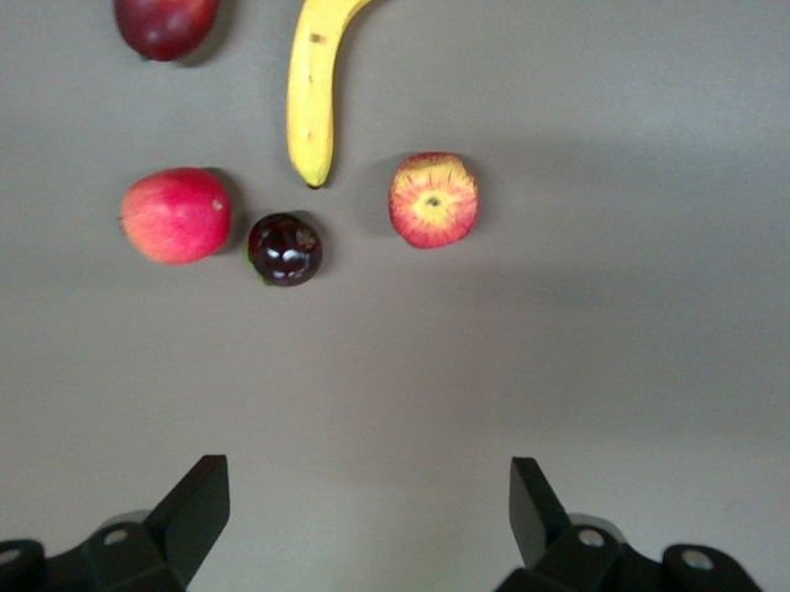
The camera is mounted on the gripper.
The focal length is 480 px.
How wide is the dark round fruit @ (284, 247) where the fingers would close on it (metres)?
0.06m
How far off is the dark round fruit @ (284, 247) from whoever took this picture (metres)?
0.37m
